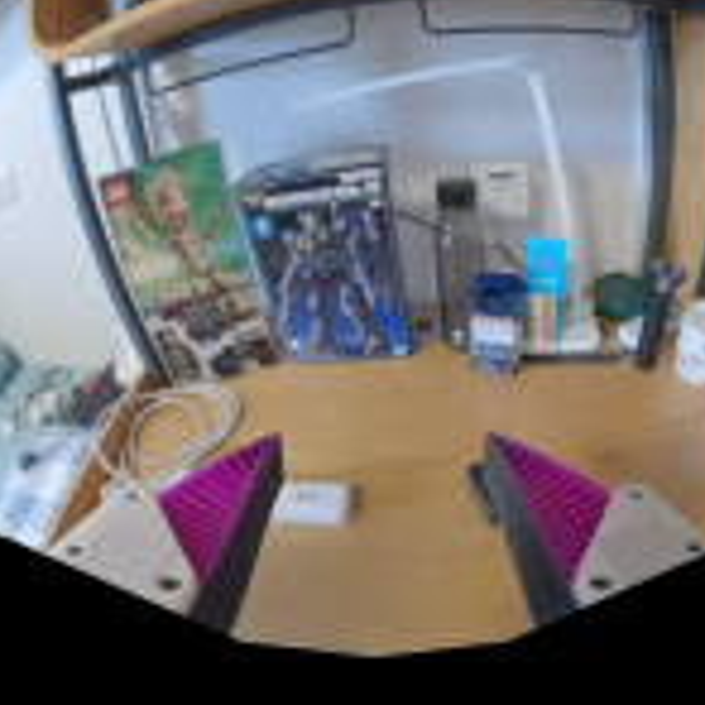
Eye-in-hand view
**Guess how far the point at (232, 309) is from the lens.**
About 0.616 m

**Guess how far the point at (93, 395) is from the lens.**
About 0.895 m

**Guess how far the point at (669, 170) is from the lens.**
About 0.489 m

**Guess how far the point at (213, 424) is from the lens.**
About 0.597 m

